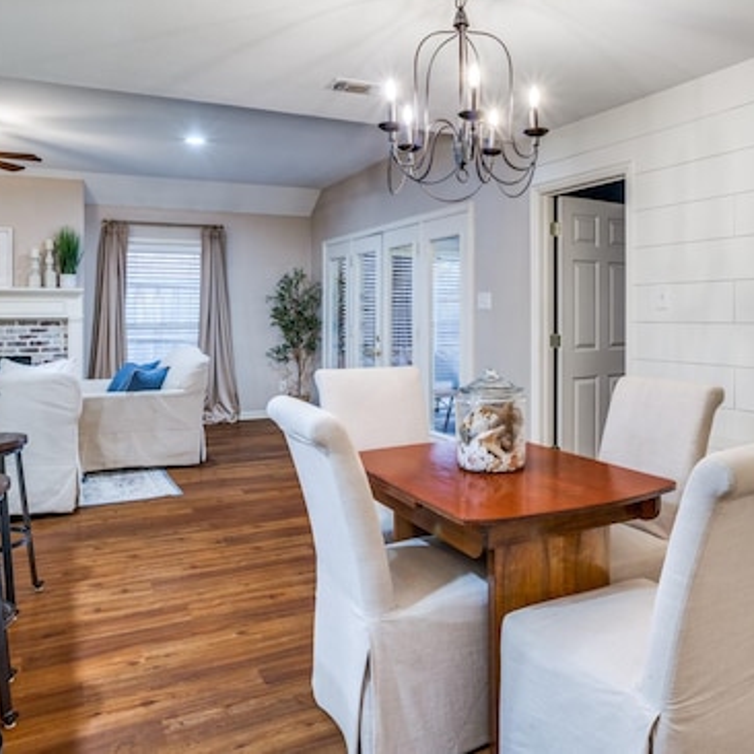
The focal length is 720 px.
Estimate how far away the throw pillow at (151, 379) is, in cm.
573.0
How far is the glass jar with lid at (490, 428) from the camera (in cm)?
224.8
